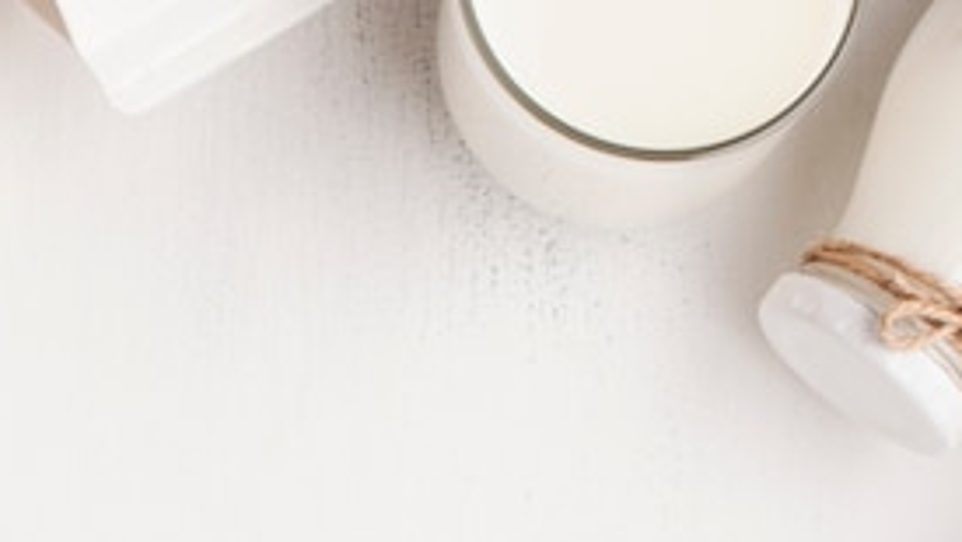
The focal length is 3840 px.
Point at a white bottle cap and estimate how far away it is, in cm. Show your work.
Location: (865, 361)
Opposite edges: (767, 291), (960, 435)
Size in the image = sqrt((960 - 767)**2 + (435 - 291)**2) = 241 px
Real size ~ 4.7 cm
Distance from the camera = focal length * real size / size in the image = 3840 * 4.7 / 241 = 74.9 cm
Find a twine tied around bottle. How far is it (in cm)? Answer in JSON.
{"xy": [946, 312], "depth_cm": 74.9}
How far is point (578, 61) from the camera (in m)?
0.749
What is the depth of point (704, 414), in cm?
79.8
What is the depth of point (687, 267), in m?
0.798
